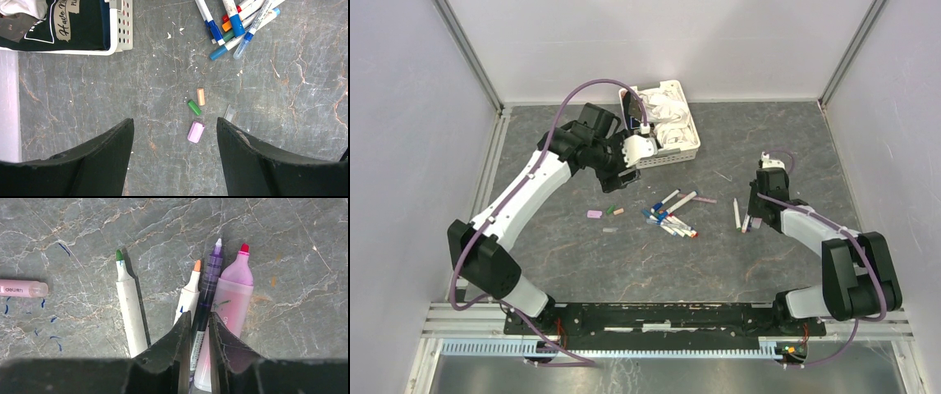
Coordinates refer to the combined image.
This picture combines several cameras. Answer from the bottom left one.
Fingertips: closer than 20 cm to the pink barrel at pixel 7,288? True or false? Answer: true
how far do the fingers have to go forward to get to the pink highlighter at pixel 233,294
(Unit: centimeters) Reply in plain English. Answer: About 1.1 cm along the axis.
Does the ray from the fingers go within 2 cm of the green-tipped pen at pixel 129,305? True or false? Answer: false
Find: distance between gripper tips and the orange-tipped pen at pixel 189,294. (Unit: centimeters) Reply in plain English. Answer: 1.7 cm in a straight line.
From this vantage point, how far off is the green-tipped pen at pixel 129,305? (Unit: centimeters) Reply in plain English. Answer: Roughly 15.9 cm.
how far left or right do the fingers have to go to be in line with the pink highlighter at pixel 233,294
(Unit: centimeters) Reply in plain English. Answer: 2.1 cm to the right or so.
